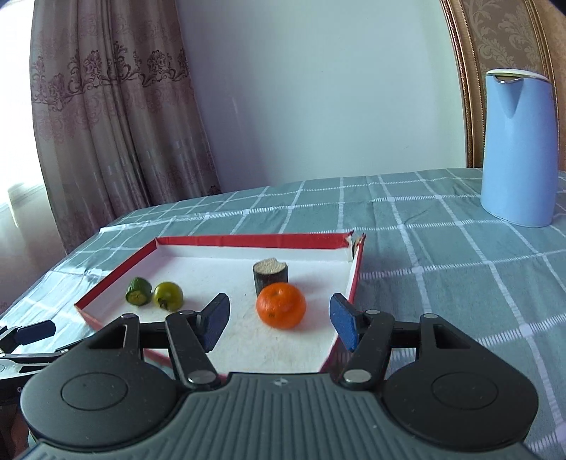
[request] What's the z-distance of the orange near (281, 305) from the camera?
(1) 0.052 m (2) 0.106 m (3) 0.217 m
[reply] (3) 0.217 m
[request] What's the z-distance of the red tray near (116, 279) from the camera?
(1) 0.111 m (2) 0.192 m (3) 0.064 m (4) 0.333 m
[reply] (4) 0.333 m
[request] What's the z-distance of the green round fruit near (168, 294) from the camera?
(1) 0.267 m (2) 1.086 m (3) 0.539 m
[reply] (1) 0.267 m
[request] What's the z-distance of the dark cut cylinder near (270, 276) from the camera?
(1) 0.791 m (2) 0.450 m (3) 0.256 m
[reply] (3) 0.256 m
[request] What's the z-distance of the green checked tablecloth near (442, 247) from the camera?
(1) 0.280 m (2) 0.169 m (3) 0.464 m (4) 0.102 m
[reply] (1) 0.280 m
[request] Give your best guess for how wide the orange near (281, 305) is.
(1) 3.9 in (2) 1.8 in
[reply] (2) 1.8 in
